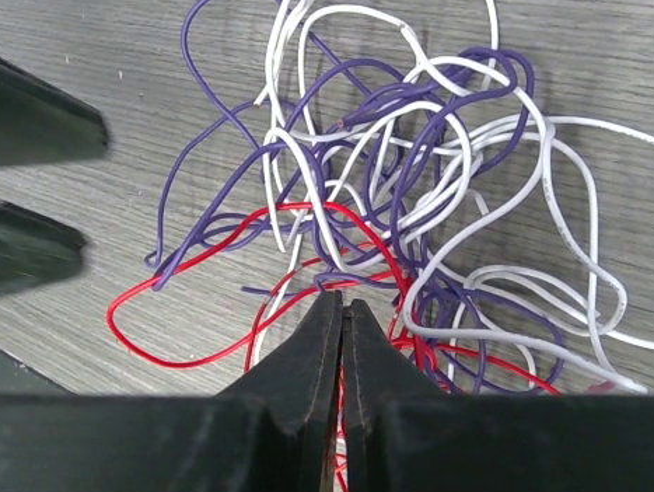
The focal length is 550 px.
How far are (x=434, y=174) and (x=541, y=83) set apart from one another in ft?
0.131

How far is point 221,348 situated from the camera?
23.7cm

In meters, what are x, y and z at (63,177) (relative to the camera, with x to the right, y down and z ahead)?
(-0.126, -0.033, 0.266)

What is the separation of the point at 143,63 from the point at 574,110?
0.166 m

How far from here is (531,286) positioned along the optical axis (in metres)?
0.160

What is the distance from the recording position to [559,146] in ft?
0.493

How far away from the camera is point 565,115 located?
0.149 meters

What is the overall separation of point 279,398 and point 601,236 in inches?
4.44

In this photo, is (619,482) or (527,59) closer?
(619,482)

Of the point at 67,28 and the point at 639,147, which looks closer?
the point at 639,147

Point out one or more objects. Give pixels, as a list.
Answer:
- red cable (181, 362)

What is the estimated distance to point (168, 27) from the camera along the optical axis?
8.41 inches

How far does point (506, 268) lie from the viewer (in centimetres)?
16.2

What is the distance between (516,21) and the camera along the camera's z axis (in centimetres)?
15.0

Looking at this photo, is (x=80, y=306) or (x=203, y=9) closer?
(x=203, y=9)

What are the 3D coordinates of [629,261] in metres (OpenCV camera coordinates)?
(0.085, 0.004, 0.149)

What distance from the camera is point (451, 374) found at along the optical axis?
0.180 metres

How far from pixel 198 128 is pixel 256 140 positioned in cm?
2.9
